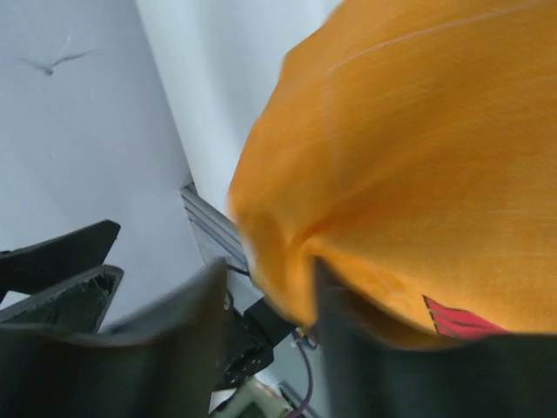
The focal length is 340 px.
In the real scene, the spot at (17, 45) and the spot at (195, 235) are separated by 42.5 cm, point to point.
The spot at (17, 45) sits 40.1 cm from the camera.
The estimated distance from the spot at (431, 65) to the spot at (65, 194) is 53.6 cm.
The spot at (57, 127) sits 46.8 cm from the camera.
When the spot at (431, 65) and the spot at (177, 325) are compared by camera distance, the farther is the spot at (431, 65).
The range from the camera to the spot at (205, 193) is 54.1 cm.
